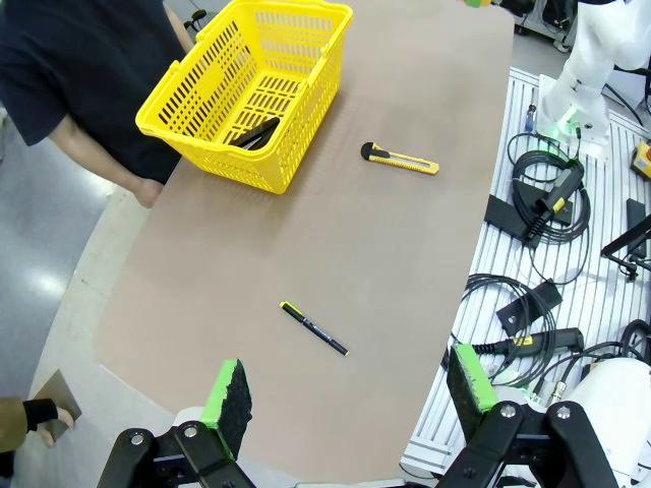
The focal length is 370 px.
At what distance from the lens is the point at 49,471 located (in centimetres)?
131.0

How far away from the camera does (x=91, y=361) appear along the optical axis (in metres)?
1.489

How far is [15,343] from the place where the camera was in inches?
62.40

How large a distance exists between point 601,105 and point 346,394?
0.896 metres

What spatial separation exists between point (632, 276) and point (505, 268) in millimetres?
311

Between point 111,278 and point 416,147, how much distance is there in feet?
5.235

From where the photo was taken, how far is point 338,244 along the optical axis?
0.614 meters

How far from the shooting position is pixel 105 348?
0.597 m

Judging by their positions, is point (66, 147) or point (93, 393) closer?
point (66, 147)

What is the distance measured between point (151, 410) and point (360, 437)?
50.04 inches

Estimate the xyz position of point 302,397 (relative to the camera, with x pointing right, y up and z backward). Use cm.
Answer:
(-3.2, -23.4, -53.8)

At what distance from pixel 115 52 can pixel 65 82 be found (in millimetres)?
119

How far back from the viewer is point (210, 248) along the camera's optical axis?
63.7 cm

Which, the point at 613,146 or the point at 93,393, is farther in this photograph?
the point at 93,393

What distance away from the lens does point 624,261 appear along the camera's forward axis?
1.977 ft

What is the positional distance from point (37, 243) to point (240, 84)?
1944mm

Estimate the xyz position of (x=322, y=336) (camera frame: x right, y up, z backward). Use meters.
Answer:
(-0.001, -0.139, -0.560)

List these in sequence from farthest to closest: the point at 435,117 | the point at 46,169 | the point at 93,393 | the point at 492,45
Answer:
the point at 46,169, the point at 93,393, the point at 492,45, the point at 435,117

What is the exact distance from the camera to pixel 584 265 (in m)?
0.683

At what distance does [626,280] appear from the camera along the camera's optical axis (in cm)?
65.7

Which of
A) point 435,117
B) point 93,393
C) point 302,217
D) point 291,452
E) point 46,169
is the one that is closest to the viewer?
point 291,452

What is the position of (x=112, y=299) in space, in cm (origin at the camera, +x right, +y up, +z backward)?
(-40.8, -10.3, -62.7)

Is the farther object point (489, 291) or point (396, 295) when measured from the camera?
point (489, 291)
